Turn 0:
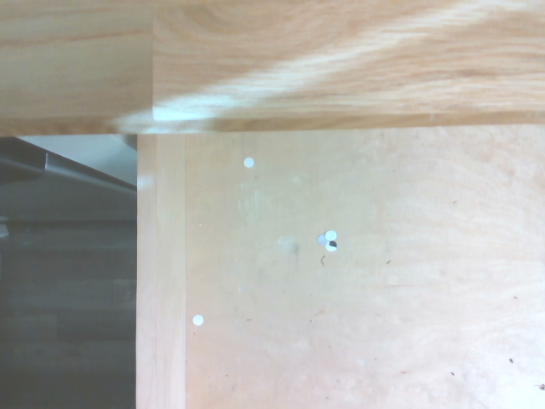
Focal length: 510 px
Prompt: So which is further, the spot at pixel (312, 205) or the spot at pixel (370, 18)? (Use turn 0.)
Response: the spot at pixel (312, 205)

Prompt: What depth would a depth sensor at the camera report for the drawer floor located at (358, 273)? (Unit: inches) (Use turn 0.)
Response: 15.5 inches

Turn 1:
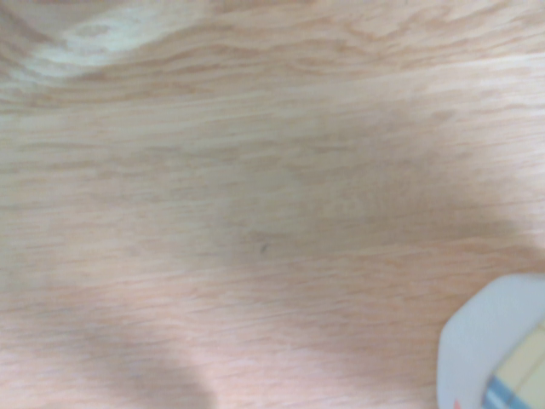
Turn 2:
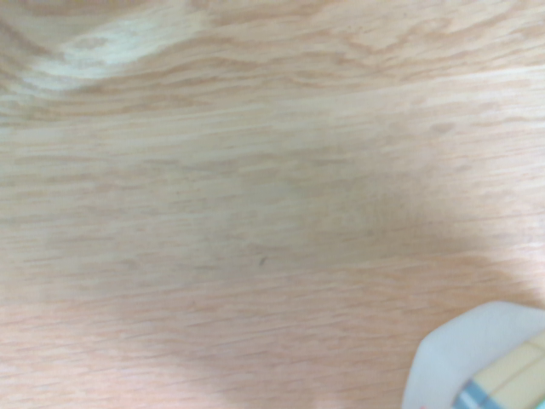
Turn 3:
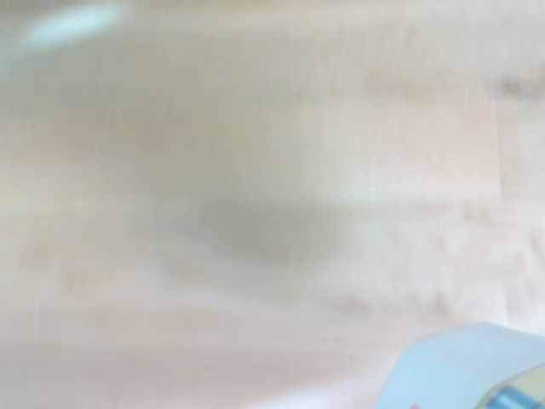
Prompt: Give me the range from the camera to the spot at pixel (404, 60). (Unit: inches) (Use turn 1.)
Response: 6.1 inches

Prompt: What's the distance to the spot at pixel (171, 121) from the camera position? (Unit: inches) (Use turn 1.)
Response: 6.1 inches

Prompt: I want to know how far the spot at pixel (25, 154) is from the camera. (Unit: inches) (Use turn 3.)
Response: 10.0 inches

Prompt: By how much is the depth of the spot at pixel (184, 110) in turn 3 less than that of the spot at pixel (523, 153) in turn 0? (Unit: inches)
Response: 5.6 inches

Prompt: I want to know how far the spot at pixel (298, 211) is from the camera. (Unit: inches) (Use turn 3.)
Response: 10.0 inches

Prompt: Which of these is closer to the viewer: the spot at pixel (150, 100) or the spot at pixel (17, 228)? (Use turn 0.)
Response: the spot at pixel (150, 100)

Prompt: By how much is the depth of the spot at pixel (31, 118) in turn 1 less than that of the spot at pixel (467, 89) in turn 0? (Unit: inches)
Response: 2.4 inches

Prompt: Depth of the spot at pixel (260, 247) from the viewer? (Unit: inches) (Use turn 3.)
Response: 10.0 inches

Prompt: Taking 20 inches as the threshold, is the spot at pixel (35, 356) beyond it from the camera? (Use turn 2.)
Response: nope

